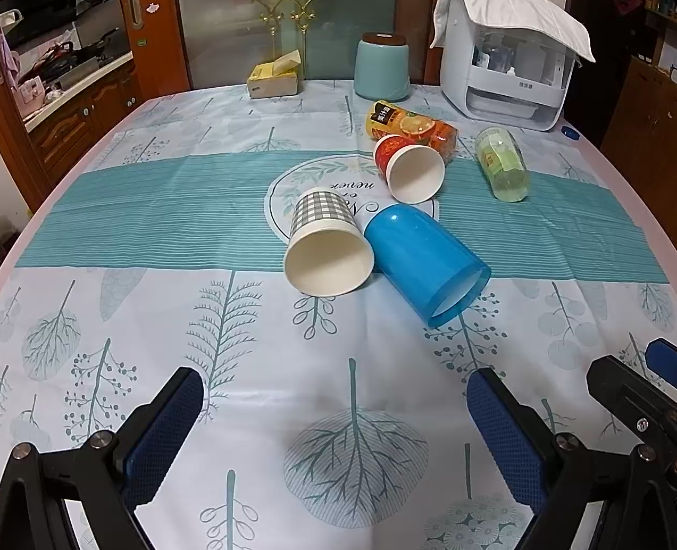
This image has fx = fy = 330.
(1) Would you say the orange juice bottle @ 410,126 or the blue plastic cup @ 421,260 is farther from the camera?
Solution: The orange juice bottle
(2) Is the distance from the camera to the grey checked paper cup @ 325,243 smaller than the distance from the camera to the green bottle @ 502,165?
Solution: Yes
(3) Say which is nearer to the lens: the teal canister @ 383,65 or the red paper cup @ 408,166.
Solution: The red paper cup
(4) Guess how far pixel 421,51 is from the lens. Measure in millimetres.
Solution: 658 mm
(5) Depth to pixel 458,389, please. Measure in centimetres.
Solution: 23.2 cm
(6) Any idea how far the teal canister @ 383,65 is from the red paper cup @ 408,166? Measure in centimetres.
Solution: 32.8 cm
